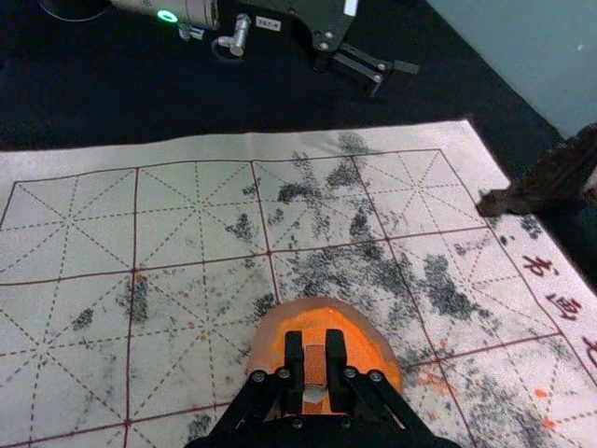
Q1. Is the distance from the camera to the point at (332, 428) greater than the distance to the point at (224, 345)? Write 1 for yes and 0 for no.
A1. 0

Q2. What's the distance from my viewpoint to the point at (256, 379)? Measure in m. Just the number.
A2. 0.128

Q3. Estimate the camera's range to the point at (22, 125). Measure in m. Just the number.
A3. 0.337

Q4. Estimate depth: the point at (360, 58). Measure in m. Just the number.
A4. 0.248

